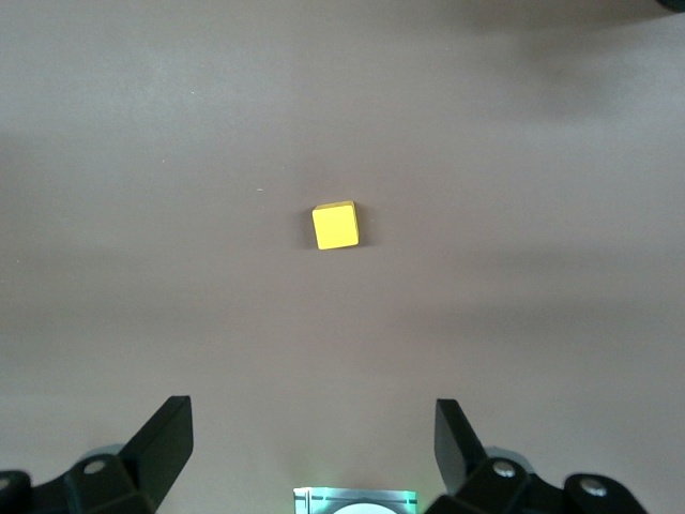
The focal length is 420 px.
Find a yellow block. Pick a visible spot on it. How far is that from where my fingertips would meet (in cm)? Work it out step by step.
Where the fingertips would meet: at (317, 409), depth ≈ 16.4 cm
Yellow block: at (336, 229), depth ≈ 50.7 cm
Forward = object depth - fingertip depth = 50.7 - 16.4 = 34.3 cm
Right of the fingertips ≈ 0.0 cm
Down from the fingertips ≈ -9.5 cm
Total distance = √(forward² + right² + down²) = √(34.3² + 0.0² + (-9.5)²) = 35.6 cm
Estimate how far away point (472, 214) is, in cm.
54.3
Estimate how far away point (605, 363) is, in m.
0.587
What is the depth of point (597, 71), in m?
0.492
